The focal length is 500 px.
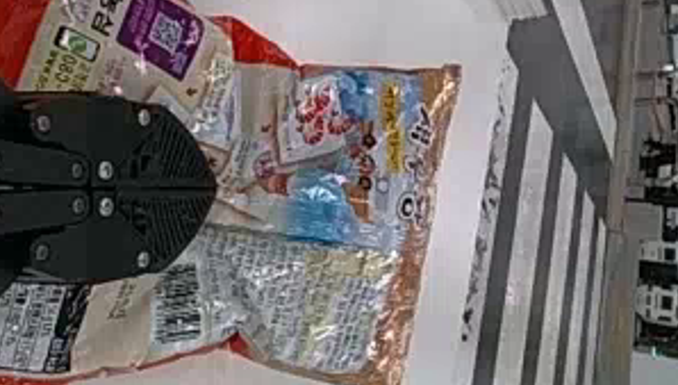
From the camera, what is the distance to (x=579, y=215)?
4.427 m

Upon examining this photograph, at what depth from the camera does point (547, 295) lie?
360.1 centimetres

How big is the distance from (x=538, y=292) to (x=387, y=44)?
3.423 m

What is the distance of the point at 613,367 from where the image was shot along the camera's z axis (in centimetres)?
603.4

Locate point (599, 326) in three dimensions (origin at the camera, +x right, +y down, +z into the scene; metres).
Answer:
(2.970, 1.533, 5.520)

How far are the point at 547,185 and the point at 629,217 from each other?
3135mm

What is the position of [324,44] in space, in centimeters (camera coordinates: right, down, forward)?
(-0.9, -9.6, 31.9)

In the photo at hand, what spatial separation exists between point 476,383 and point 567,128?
2346mm

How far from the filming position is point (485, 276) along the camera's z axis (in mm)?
2595

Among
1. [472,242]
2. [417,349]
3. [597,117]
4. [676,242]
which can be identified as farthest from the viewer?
[676,242]

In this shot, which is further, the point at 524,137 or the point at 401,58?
the point at 524,137

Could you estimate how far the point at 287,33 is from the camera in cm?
29.3

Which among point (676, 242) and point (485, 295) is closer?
point (485, 295)

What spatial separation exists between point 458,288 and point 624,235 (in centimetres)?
661.8

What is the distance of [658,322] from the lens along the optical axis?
7.627 metres

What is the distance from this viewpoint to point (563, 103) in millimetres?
3766

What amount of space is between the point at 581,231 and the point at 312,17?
4.802m

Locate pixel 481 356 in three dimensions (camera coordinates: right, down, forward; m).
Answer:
(0.754, 0.869, 2.601)

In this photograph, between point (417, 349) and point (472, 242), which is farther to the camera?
point (472, 242)

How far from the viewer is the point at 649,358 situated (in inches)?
276.72

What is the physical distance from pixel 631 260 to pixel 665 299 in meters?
1.597

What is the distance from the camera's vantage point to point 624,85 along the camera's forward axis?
5953 millimetres

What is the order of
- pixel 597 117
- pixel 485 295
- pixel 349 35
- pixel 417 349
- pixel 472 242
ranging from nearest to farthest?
pixel 349 35 → pixel 417 349 → pixel 472 242 → pixel 485 295 → pixel 597 117
